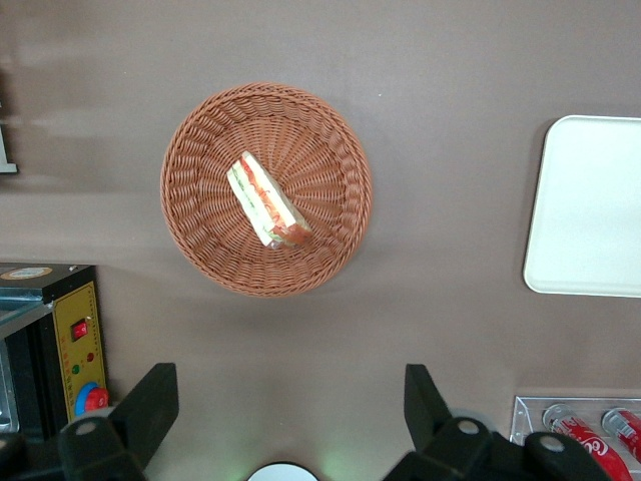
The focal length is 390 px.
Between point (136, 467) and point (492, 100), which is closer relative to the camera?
point (136, 467)

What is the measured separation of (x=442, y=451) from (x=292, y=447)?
0.669m

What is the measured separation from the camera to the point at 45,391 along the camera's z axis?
51.8cm

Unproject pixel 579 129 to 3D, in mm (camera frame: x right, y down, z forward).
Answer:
(367, -166, 553)

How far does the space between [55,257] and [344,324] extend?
0.472 m

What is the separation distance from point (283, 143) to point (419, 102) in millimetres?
202

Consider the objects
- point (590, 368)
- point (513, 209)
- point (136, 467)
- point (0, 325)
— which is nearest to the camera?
point (136, 467)

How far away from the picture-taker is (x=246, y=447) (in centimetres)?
68.5

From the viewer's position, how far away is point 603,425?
2.121 ft

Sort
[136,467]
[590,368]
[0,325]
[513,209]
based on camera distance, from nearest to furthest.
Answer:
[136,467] < [0,325] < [513,209] < [590,368]

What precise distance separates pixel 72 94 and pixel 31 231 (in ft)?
0.734

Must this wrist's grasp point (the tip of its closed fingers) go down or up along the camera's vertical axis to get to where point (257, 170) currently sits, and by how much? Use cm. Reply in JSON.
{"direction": "up", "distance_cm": 15.2}

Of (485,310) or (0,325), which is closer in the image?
(0,325)

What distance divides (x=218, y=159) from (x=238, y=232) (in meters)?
0.111

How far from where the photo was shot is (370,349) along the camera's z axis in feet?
2.098

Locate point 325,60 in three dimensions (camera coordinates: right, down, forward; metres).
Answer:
(0.002, -0.260, 0.544)

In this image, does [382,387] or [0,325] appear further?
[382,387]

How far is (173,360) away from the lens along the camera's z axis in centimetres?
65.1

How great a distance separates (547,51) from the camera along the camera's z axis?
535 mm

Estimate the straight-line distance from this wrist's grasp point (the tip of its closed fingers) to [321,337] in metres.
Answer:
0.483

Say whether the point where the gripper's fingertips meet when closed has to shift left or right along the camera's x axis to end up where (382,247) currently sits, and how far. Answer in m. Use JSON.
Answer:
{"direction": "right", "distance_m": 0.103}

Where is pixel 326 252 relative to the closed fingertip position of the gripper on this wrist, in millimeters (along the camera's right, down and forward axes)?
(16, -43, 418)

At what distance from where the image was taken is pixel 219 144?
56.1 cm

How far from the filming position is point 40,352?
0.505m

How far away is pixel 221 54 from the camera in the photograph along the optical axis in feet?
1.787

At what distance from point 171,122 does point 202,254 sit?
0.647ft

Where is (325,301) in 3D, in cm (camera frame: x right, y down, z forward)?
(0.3, 8.9, 62.2)
